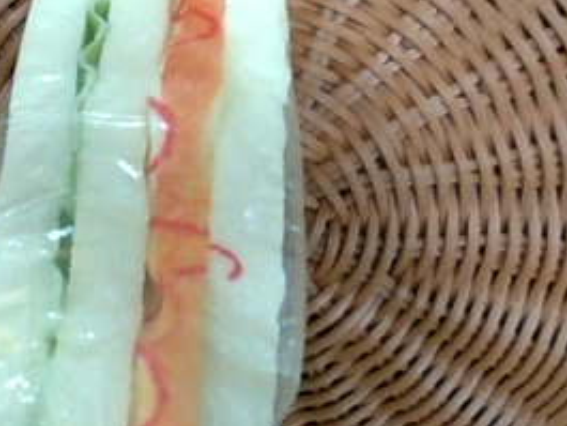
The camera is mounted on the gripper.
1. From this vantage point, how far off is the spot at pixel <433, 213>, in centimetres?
It's 21.3 centimetres away.
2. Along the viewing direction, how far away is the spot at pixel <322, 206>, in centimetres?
I'd say 21.1 centimetres.
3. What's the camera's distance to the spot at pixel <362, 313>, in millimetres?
The depth is 219 millimetres.
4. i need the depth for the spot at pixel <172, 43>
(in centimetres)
The depth is 13.5 centimetres.
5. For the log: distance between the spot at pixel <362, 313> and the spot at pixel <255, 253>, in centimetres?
I'd say 9.6 centimetres.
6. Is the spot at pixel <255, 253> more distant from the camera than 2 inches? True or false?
true
